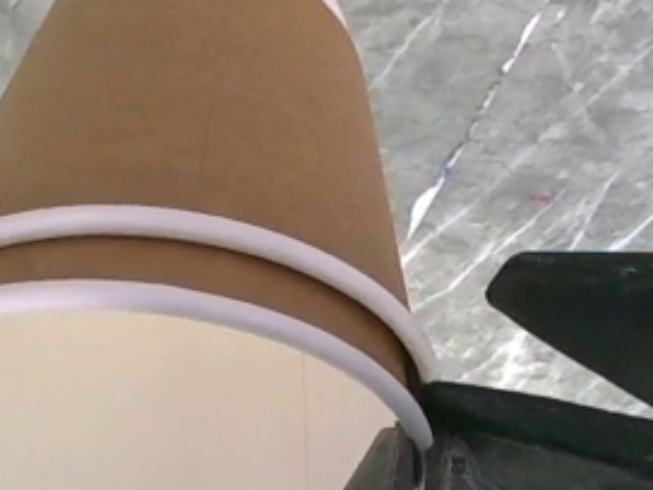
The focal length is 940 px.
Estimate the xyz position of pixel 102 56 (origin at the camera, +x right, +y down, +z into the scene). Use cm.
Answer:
(-3.5, -2.9, 15.9)

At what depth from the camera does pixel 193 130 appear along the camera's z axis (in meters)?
0.141

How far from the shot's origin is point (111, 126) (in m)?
0.142

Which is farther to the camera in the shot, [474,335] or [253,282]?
[474,335]

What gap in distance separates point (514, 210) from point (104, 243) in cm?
25.1

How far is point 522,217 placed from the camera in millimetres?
355

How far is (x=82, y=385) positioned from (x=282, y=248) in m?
0.062

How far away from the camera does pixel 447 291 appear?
366 mm

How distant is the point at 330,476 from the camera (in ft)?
0.559

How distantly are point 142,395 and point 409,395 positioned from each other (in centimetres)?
6.3

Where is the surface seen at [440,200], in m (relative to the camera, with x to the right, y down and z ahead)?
(0.041, -0.015, 0.334)

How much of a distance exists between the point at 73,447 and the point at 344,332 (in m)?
0.067

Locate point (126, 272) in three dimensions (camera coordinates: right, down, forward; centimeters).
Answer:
(-2.4, 0.4, 11.8)

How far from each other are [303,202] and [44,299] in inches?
1.54

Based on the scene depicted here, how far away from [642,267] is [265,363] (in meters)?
0.073

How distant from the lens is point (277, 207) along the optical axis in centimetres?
13.4

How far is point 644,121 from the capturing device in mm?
349

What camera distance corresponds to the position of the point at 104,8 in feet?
0.569

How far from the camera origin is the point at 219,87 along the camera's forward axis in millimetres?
153
